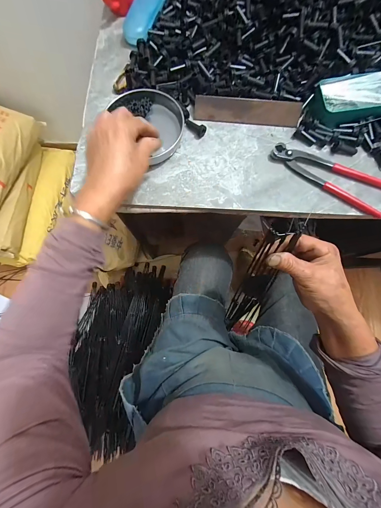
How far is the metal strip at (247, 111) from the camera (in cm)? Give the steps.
Opposite edges: (193, 107), (300, 115)
True size ~ 18.4 cm
Size in the image = sqrt((300 - 193)**2 + (115 - 107)**2) = 107 px
Focal length ~ 220 px
Distance from the camera = focal length * true size / size in the image = 220 * 18.4 / 107 = 37.8 cm
